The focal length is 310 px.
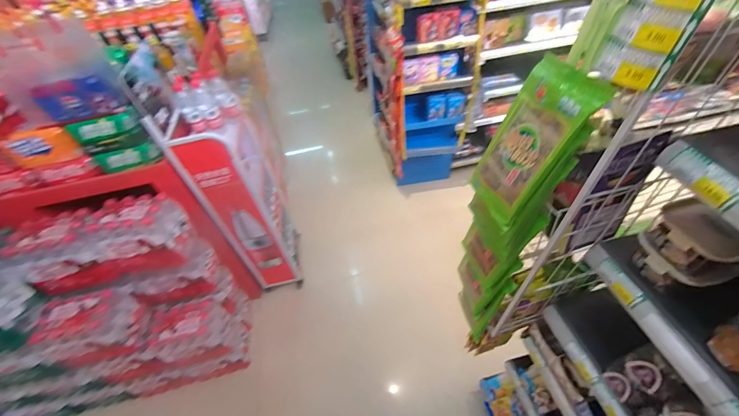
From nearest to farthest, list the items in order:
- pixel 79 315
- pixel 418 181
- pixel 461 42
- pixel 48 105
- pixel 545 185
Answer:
pixel 545 185, pixel 48 105, pixel 79 315, pixel 461 42, pixel 418 181

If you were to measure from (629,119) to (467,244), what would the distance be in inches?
18.10

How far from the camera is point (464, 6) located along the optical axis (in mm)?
1388

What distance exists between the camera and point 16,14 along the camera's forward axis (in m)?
1.530

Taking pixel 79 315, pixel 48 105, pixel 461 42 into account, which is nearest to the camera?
pixel 48 105

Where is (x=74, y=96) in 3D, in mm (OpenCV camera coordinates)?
(-835, -315, 889)

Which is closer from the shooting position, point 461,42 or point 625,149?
point 625,149

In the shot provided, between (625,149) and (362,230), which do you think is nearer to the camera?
(625,149)

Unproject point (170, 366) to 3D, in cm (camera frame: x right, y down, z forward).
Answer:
(-83.7, 66.9, 132.5)

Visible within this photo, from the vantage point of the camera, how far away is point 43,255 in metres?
1.015

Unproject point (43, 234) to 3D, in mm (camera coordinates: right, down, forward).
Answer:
(-1039, 85, 1001)

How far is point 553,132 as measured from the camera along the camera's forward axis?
1.459 feet

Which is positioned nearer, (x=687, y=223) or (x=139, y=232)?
(x=687, y=223)

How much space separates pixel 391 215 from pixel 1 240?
5.798ft

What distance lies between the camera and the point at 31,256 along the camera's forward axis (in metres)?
1.002

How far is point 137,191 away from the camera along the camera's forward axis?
43.14 inches

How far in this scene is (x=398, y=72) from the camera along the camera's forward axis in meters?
1.499

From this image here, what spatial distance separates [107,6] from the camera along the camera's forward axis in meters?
1.595

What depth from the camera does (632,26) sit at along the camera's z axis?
0.352 meters

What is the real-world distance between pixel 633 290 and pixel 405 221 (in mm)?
1546

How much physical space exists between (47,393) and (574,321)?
6.112 ft

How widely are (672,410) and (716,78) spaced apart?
551mm

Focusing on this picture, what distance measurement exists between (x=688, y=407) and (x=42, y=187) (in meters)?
1.732
